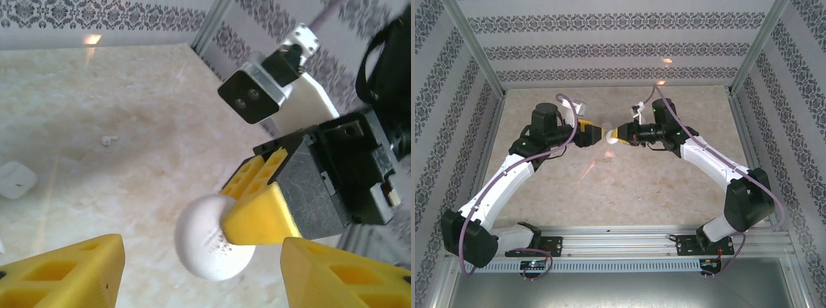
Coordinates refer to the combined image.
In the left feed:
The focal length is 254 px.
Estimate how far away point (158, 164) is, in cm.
47.6
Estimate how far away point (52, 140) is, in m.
0.400
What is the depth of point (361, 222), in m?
0.152
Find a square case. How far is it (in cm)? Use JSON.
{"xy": [14, 179], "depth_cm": 32.1}
